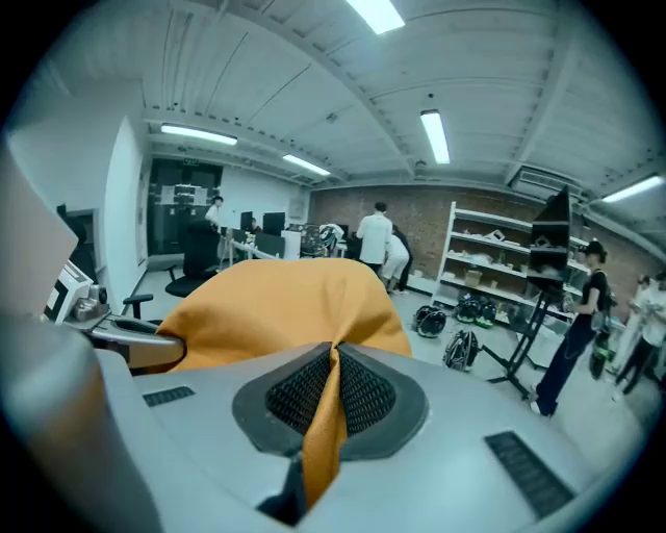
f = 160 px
Question: When you look at this photo, can you tell me which of the two, the spot at (x=420, y=354) or the spot at (x=391, y=258), is positioned farther away from the camera that took it? Tell me briefly.
Answer: The spot at (x=391, y=258) is the more distant one.

Question: The spot at (x=301, y=141) vs the spot at (x=327, y=120): is the first one nearer the camera? Write 1 for yes and 0 for no.
Answer: 0

Question: Estimate the camera's range to the spot at (x=212, y=233). Answer in feet. Tell me briefly.
Answer: Somewhere near 5.2 feet.

Question: Is the spot at (x=462, y=146) located more distant from the camera compared to the spot at (x=359, y=179)? Write 1 for yes and 0 for no.
Answer: 0

